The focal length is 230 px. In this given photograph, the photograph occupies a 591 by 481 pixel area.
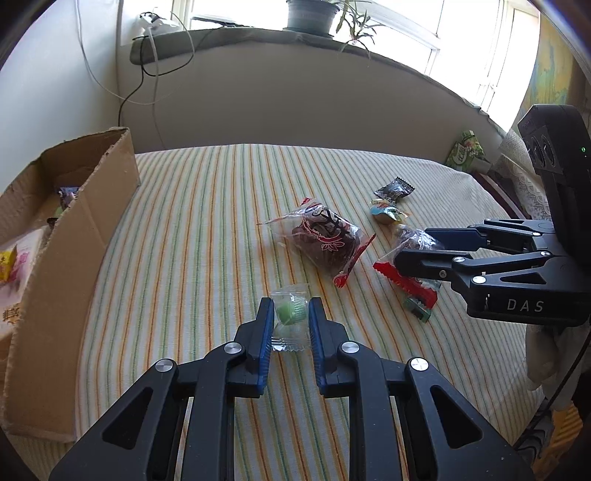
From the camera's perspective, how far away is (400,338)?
0.13 meters

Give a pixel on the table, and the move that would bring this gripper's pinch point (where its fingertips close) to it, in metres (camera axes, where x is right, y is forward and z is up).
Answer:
(192, 221), offset (-0.081, 0.043, 0.055)

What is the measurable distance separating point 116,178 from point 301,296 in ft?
0.57

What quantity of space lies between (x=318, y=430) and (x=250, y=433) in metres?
0.04

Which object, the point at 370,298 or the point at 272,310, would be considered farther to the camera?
the point at 370,298

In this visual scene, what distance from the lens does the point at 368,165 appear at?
0.29 m

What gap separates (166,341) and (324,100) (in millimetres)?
637

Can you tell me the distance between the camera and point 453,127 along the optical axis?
63.3 cm

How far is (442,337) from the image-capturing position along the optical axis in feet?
0.45

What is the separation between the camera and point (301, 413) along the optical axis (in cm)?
9.7

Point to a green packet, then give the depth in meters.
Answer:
(465, 151), 0.651 meters

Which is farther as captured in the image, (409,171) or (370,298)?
(409,171)

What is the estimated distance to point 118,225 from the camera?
0.516 feet

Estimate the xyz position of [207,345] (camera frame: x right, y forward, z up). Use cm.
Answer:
(-4.8, 11.4, -5.6)

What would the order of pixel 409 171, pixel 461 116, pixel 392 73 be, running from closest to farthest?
pixel 409 171 → pixel 392 73 → pixel 461 116

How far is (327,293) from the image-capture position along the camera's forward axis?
15.2 centimetres

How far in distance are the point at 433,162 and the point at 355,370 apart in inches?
16.68

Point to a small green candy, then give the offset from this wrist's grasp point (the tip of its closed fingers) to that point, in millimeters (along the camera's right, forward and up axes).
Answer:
(290,313), offset (0, -13, 0)

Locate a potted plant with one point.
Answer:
(306, 14)

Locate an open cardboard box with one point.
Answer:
(74, 236)

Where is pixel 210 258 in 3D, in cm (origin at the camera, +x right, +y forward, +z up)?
(-5.8, 15.5, -0.8)

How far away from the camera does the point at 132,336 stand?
0.11 metres
